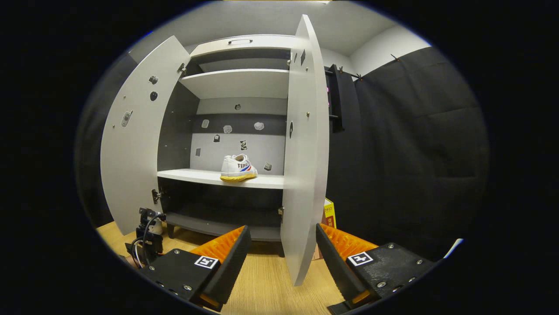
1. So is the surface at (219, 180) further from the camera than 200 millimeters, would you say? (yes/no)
Yes
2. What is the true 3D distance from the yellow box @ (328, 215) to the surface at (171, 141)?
694 millimeters
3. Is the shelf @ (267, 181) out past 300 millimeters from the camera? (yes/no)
Yes
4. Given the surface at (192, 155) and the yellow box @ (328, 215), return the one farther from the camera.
The surface at (192, 155)
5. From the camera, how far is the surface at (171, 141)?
464 millimeters
